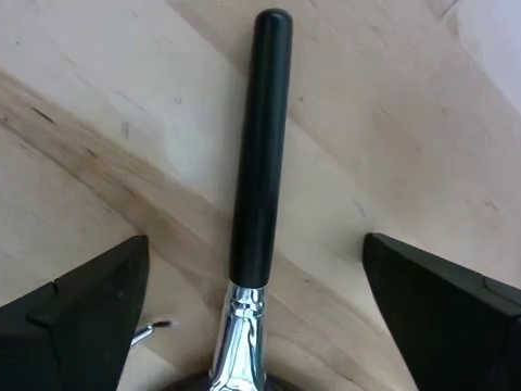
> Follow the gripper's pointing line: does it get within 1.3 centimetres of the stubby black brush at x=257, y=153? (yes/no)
no
